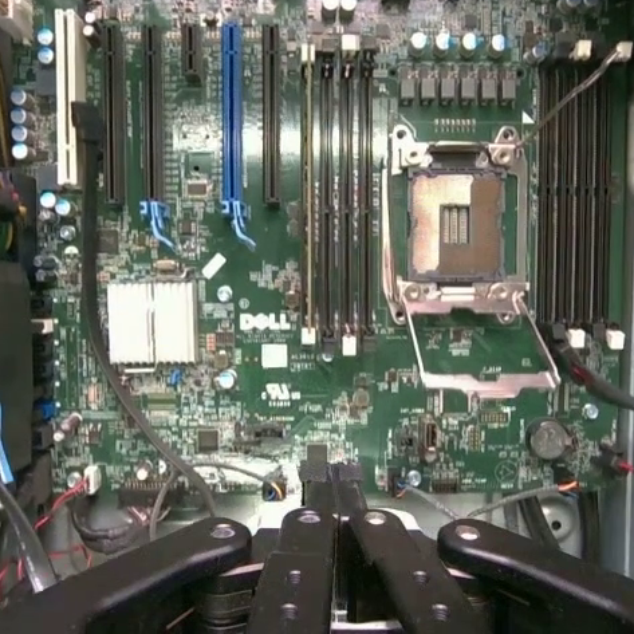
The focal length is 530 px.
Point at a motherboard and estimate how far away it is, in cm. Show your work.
Location: (349, 237)
Opposite edges: (38, 244), (621, 244)
Apparent size = 621 − 38 = 583 px
Real size ≈ 30.9 cm
Distance = focal length × real size ÷ apparent size = 530 × 30.9 ÷ 583 = 28.1 cm
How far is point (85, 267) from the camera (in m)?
0.271
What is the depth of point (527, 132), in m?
0.276
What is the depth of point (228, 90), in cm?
26.7
